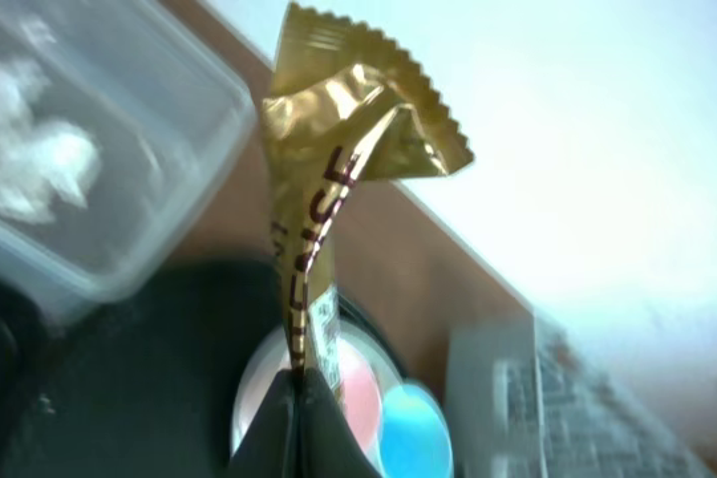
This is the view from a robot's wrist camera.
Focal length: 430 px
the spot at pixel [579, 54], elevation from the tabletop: 24.0 cm
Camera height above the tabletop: 31.1 cm
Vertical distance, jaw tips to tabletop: 23.0 cm
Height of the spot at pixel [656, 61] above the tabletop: 28.3 cm
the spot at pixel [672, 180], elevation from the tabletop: 24.0 cm
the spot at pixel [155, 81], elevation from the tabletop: 5.1 cm
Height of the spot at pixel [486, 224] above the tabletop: 4.3 cm
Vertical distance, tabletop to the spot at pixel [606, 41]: 26.2 cm
